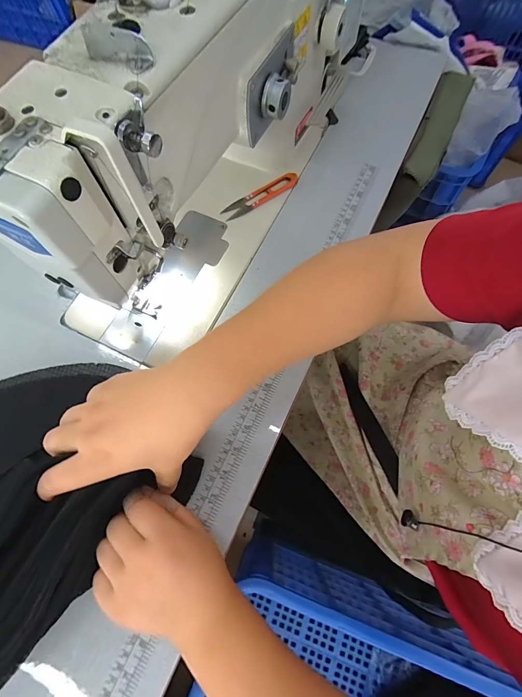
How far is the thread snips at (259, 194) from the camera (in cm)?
46.8
